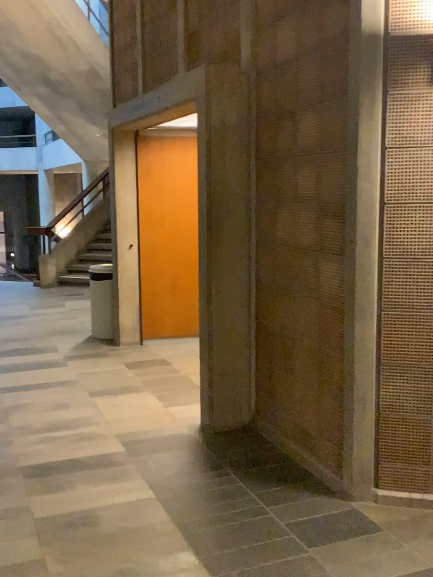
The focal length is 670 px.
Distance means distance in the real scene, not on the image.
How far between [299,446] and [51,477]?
136cm

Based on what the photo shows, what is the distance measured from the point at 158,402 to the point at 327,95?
2558 mm

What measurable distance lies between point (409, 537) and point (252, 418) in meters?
1.48

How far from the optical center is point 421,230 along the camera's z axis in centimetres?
308

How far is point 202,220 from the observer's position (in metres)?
4.13

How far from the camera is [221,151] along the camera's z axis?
4.01 m

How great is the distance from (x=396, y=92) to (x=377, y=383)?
4.48 ft

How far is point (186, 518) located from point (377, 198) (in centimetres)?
173

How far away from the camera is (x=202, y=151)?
407 cm

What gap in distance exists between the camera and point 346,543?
115 inches

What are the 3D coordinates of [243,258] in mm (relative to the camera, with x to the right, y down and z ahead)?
(164, -187, 4133)

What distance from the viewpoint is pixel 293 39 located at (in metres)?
3.51

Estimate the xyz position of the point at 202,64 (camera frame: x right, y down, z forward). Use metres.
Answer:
(-0.10, -1.55, 4.55)

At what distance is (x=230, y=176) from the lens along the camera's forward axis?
158 inches

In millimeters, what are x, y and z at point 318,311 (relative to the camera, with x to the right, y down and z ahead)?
(533, 121, 3508)

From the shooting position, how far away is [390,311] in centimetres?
318

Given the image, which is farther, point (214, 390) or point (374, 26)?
point (214, 390)

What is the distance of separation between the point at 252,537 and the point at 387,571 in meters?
0.59

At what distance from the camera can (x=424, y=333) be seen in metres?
3.15
